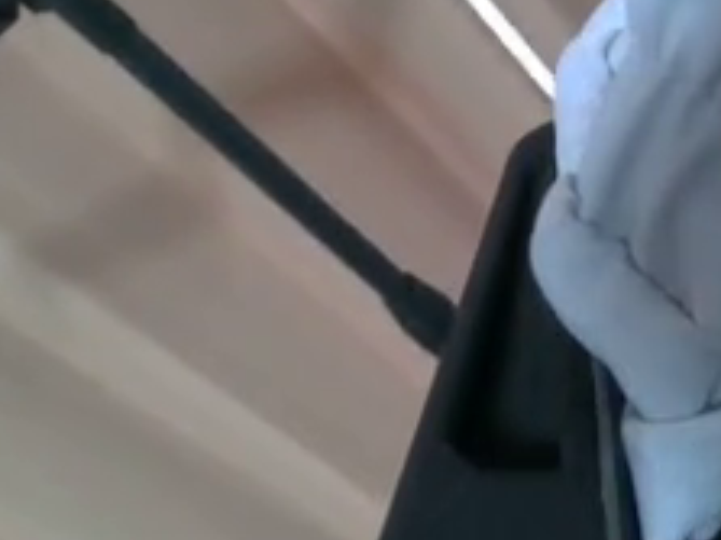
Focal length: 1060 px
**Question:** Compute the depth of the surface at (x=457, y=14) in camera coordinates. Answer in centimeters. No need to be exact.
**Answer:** The distance between the lens and the surface at (x=457, y=14) is 80 cm.

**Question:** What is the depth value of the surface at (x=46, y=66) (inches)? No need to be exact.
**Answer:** From the viewpoint of this photo, the surface at (x=46, y=66) is 32 in away.

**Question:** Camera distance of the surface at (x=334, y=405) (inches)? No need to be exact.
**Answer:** The surface at (x=334, y=405) is at a depth of 41 in.

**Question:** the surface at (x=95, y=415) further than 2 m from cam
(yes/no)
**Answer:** No

